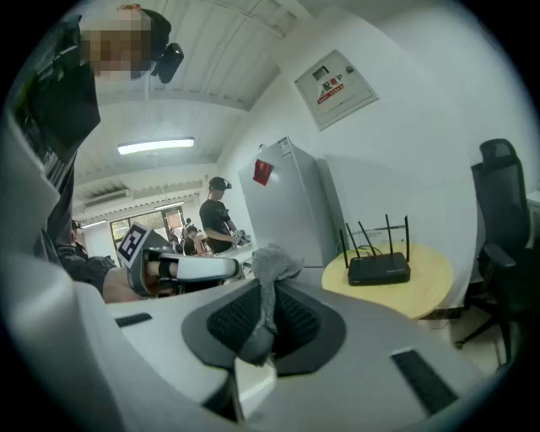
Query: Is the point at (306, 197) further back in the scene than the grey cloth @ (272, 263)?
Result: yes
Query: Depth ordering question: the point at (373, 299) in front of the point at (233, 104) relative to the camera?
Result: yes
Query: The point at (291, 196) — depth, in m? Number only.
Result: 0.80
